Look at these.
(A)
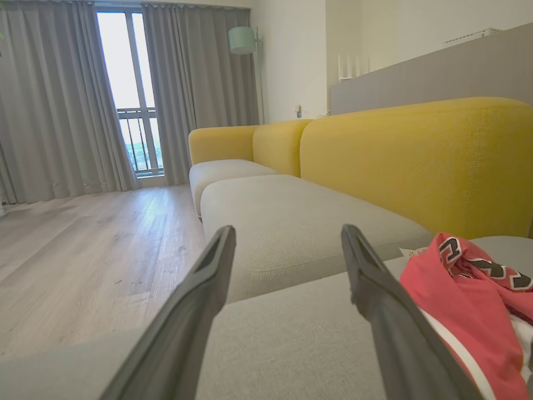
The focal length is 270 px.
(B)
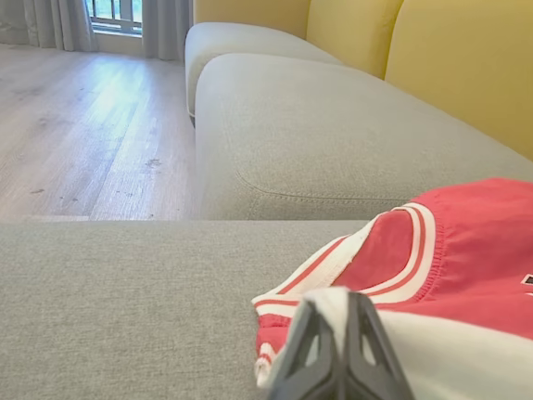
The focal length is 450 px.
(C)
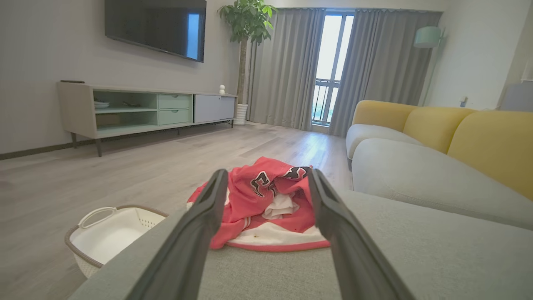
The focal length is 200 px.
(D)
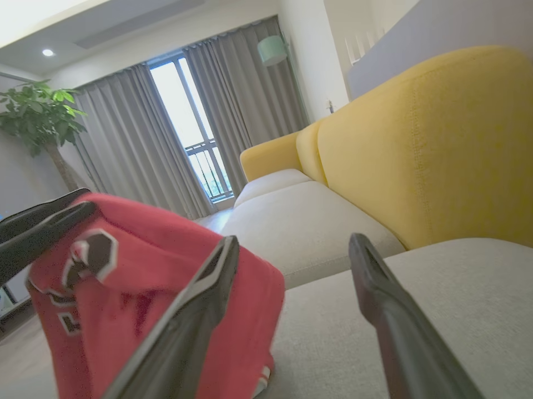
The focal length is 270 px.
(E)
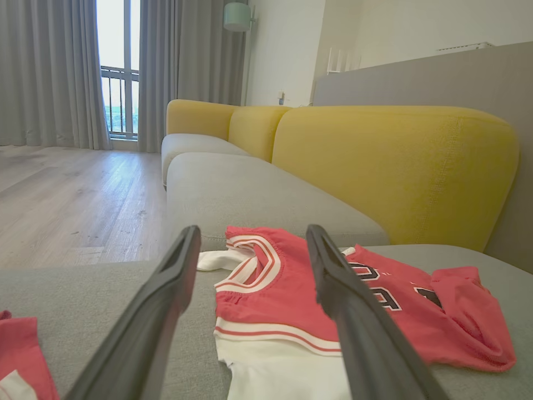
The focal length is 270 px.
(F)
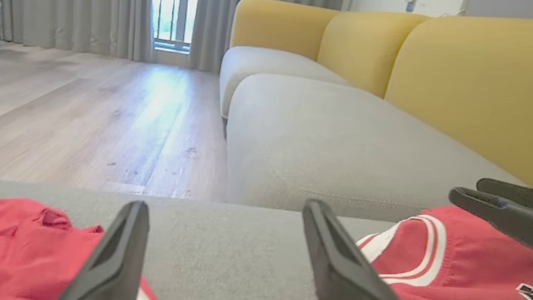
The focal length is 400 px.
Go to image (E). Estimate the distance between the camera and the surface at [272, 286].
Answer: Roughly 32 centimeters
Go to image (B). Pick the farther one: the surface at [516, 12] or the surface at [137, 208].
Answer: The surface at [137, 208]
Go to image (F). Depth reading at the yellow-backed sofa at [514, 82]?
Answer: Roughly 100 centimeters
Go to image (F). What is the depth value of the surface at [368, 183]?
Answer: Roughly 66 centimeters
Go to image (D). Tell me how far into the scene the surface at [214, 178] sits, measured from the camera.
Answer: Roughly 388 centimeters
